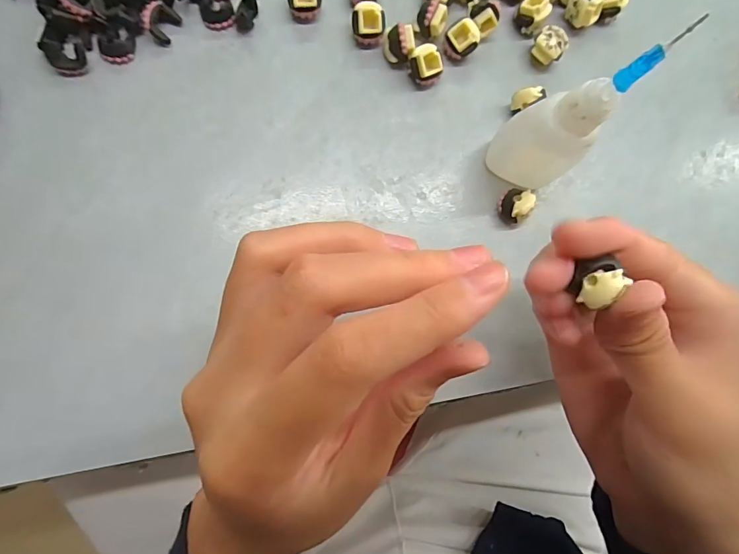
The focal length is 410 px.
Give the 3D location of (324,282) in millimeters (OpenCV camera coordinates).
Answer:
(-11, 1, 97)

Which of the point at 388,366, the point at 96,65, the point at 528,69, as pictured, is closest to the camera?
the point at 388,366

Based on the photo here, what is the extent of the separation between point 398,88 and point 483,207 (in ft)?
0.24

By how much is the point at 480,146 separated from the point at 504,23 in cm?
6.9

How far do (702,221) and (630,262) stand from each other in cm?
13.6

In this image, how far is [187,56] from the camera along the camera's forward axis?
19.3 cm

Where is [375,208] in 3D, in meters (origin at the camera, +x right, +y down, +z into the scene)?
(0.003, -0.034, 0.199)

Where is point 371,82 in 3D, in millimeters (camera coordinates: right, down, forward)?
(1, -98, 204)

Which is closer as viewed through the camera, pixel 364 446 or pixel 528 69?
pixel 364 446

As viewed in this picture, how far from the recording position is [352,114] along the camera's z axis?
0.20 m

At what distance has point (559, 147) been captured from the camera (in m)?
0.17

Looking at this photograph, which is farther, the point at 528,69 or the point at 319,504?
the point at 528,69

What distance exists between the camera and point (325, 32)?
0.671 feet

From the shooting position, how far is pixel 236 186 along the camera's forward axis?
0.632 ft

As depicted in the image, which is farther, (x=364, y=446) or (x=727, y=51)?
(x=727, y=51)

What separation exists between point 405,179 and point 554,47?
99mm

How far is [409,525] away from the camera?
32.9cm

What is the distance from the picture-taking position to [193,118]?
0.630 feet

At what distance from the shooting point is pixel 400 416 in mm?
115

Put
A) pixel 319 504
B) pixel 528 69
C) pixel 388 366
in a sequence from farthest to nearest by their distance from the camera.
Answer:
pixel 528 69
pixel 319 504
pixel 388 366

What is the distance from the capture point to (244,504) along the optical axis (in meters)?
0.10

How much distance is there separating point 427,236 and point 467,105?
0.07 meters

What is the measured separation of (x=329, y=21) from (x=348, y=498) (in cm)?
21.2
